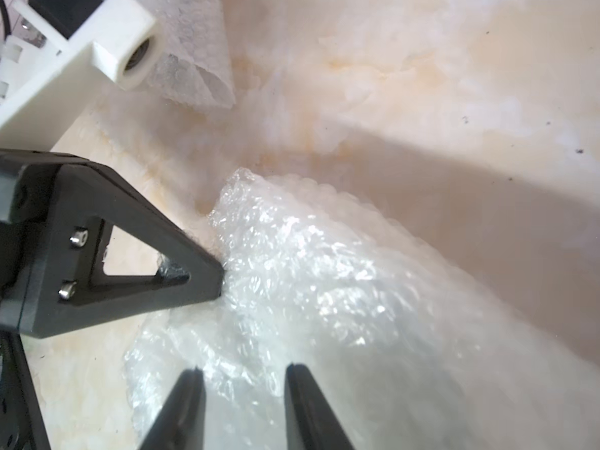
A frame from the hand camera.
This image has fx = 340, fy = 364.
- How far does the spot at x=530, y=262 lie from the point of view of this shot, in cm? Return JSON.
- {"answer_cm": 15.5}
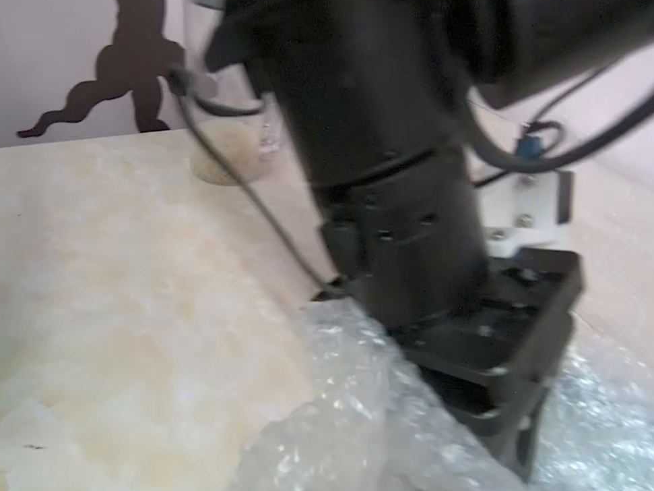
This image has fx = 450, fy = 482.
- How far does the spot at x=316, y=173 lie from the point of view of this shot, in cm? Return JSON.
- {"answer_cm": 15.3}
